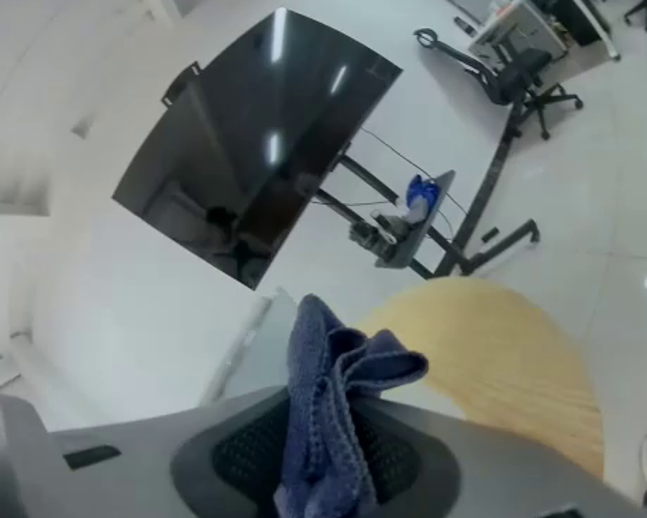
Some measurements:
Work out how far the cloth at pixel (x=324, y=412) is from the spot at pixel (x=319, y=343). (Unit: cm) No need to be exact.
About 3 centimetres
If I drew a straight line from the spot at pixel (x=460, y=199) to the spot at pixel (x=298, y=110), how long would it be (cm)? No need to be exact.
About 116 centimetres
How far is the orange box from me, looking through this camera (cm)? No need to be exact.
This image doesn't seem to have an orange box in it.
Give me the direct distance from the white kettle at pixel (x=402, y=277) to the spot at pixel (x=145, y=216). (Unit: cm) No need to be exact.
This photo doesn't show any white kettle.
